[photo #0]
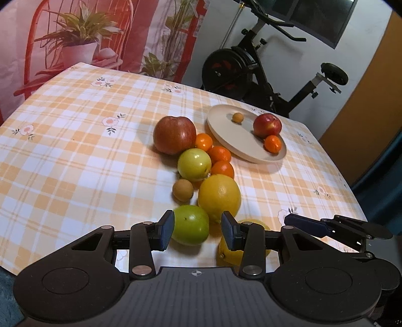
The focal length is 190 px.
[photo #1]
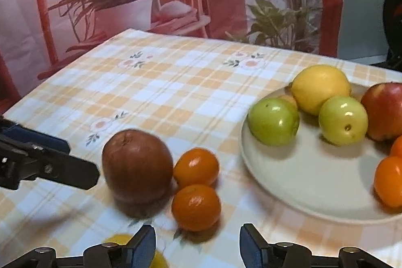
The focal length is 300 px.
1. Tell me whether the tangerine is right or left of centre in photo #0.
Right.
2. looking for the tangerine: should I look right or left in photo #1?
Right.
